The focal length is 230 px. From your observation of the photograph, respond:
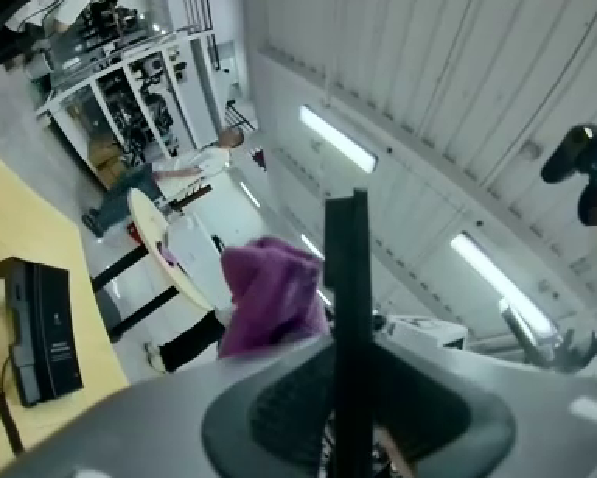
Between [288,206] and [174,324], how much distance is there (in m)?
3.377

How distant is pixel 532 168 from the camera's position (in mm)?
1085

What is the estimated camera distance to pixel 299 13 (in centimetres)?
201.8

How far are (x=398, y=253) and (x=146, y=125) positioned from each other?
12.414ft

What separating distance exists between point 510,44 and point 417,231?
82.41 inches

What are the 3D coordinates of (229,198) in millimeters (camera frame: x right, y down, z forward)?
(-1802, -1027, 6047)

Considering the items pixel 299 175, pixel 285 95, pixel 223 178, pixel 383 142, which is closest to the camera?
pixel 383 142

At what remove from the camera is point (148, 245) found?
3.894 feet

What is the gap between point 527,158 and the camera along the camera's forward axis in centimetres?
107.9

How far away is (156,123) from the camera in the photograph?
2.595 m

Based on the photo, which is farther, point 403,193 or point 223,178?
point 223,178

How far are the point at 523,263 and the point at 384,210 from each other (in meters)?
1.721

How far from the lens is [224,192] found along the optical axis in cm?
614.5

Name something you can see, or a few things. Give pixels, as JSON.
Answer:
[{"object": "thin cord", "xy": [2, 404]}]

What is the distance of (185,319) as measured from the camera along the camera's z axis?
316.8 cm

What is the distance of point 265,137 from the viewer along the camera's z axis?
4.240 metres

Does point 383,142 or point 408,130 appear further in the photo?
point 383,142

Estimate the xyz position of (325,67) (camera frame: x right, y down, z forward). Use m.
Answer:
(0.236, -1.915, 2.248)
